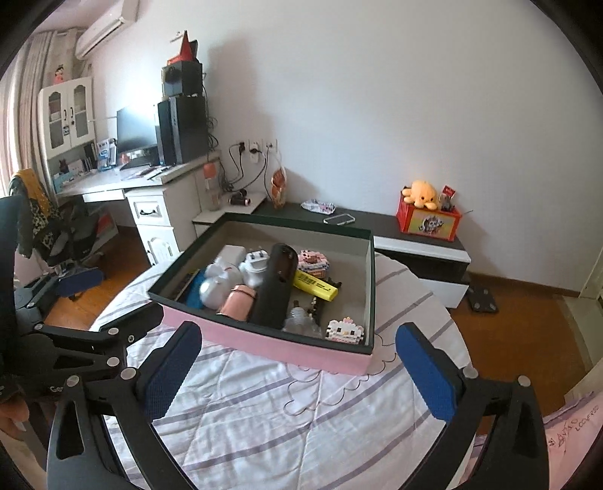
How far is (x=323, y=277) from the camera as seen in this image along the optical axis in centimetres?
35.3

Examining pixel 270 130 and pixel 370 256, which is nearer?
pixel 370 256

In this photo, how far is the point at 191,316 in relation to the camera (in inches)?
9.58

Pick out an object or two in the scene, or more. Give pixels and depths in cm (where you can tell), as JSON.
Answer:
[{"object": "office chair", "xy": [56, 234]}, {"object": "block kitten", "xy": [345, 332], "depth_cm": 24.7}, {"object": "low dark cabinet", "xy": [414, 241], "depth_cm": 104.7}]

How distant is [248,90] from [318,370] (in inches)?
53.33

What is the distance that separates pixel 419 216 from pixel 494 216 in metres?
0.67

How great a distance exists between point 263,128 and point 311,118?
0.28 metres

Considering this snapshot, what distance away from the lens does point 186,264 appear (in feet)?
1.08

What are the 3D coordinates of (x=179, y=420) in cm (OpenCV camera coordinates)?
(-12.1, 16.8, 17.5)

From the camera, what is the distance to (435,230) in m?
1.06

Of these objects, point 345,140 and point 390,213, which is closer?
point 345,140

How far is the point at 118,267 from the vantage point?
4.789 ft

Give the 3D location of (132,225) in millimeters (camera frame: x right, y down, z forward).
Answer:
(-1604, -323, 1841)

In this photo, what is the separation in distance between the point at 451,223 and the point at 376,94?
77.4 centimetres

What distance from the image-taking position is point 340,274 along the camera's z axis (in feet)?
1.21

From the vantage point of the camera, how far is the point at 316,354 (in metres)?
0.22

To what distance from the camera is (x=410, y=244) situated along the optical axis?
1.03 m

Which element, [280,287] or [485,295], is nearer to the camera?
[280,287]
